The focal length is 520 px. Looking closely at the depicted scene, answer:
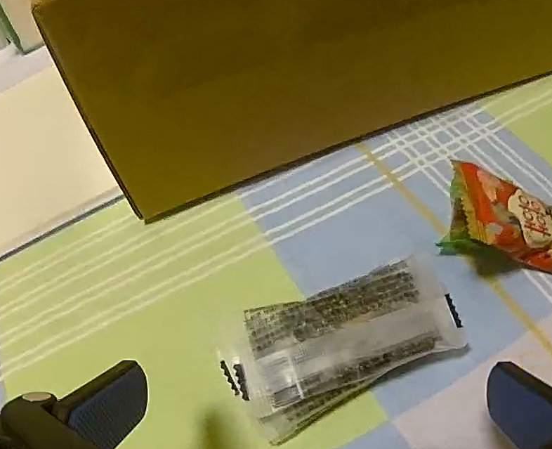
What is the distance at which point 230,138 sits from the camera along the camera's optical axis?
24.4cm

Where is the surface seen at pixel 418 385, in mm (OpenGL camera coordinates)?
(55, -62, -191)

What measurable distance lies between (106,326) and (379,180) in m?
0.151

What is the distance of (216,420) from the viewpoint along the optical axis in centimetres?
19.8

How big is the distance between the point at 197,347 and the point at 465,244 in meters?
0.126

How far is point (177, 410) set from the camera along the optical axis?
0.203 meters

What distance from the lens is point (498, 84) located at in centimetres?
28.1

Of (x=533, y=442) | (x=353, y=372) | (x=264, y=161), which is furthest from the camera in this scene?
(x=264, y=161)

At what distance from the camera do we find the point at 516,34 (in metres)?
0.254

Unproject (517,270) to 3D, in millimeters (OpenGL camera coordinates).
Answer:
(107, -20, -214)

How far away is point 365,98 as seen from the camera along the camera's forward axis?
255 millimetres

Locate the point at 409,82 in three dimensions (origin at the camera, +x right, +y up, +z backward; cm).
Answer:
(6.7, 7.3, -25.7)

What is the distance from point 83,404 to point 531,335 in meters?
0.173

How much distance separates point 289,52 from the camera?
218 millimetres

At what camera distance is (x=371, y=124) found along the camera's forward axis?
10.62 inches

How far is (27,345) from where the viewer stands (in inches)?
9.13

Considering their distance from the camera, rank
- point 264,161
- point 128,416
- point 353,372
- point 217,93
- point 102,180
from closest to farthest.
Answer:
point 128,416, point 353,372, point 217,93, point 264,161, point 102,180

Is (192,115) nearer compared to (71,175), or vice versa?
(192,115)

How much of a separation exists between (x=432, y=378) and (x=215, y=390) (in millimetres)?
87

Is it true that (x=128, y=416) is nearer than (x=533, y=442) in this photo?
No

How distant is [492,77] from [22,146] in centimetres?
30.2

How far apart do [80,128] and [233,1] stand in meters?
0.177

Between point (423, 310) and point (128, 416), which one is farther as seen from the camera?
point (423, 310)
